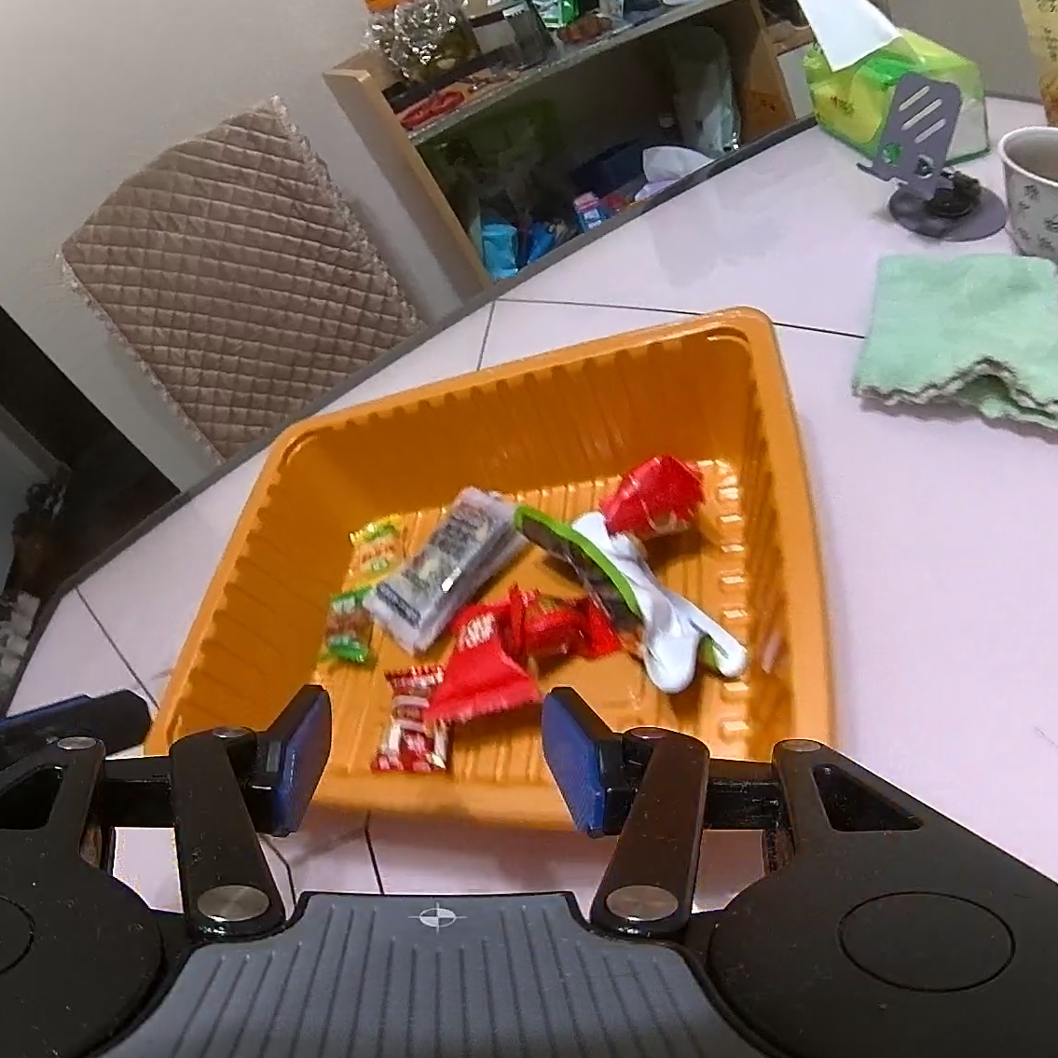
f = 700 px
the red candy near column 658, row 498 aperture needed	3.0 cm
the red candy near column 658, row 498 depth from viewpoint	27.4 cm
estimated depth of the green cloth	24.4 cm
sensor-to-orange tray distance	33.9 cm
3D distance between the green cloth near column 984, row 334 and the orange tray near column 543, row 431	23.1 cm
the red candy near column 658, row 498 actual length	4.3 cm
